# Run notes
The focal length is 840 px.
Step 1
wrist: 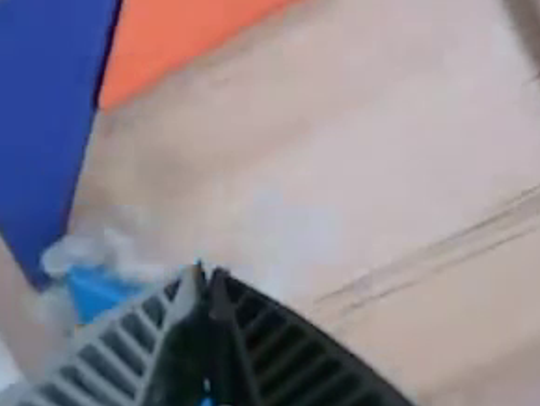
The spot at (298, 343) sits 11.0 cm from the camera.
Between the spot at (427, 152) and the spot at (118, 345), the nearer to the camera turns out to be the spot at (118, 345).
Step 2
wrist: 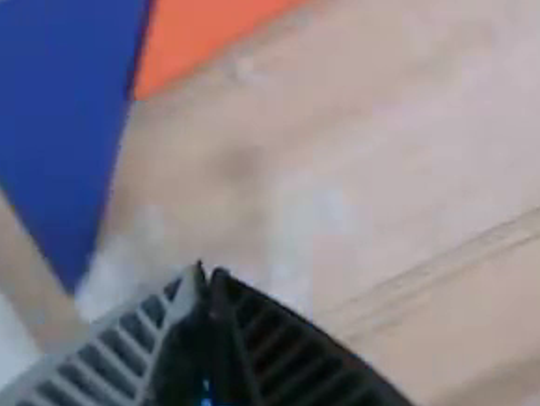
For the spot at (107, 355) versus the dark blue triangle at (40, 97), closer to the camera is the spot at (107, 355).
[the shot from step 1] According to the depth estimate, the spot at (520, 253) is 15.1 cm from the camera.
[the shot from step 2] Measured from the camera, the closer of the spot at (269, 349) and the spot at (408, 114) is the spot at (269, 349).
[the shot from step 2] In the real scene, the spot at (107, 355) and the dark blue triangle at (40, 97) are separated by 4.3 cm, point to point.
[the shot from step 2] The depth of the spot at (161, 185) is 13.7 cm.
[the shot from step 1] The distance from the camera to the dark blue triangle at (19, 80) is 13.5 cm.
